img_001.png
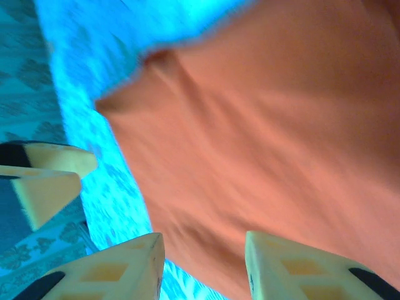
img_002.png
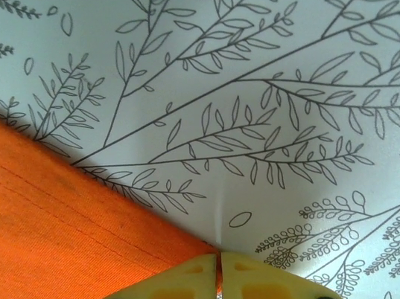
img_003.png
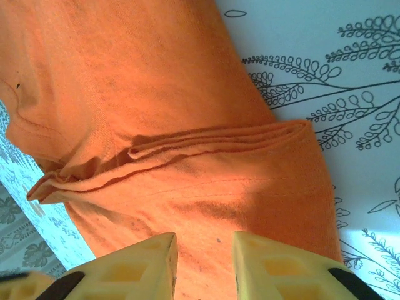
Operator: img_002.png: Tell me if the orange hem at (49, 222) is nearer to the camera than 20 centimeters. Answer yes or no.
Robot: Yes
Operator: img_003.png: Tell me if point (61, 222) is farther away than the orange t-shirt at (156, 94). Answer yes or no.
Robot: Yes
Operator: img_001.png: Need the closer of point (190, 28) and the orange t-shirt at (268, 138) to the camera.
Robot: The orange t-shirt at (268, 138)
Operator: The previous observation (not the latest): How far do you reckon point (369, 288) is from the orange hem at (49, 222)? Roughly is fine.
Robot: 10 centimeters
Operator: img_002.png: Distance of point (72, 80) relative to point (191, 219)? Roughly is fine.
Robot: 5 centimeters
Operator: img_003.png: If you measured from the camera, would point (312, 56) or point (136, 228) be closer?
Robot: Point (312, 56)
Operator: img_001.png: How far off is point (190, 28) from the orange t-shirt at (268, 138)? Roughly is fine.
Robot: 11 centimeters
